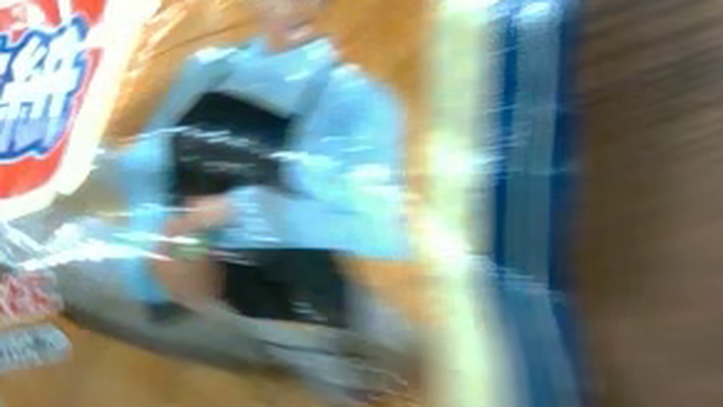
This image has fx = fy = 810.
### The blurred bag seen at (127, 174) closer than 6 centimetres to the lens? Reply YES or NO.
NO.

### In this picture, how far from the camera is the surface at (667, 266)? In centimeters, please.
12

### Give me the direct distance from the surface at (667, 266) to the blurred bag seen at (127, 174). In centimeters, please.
8

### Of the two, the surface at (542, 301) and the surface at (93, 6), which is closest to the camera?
surface at (542, 301)

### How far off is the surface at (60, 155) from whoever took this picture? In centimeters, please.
13

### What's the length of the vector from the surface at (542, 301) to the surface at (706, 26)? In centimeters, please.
6

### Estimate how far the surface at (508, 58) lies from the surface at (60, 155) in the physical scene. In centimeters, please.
7

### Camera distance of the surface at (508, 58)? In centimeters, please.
13

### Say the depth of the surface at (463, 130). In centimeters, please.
12

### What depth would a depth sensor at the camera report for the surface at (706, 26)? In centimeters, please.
14

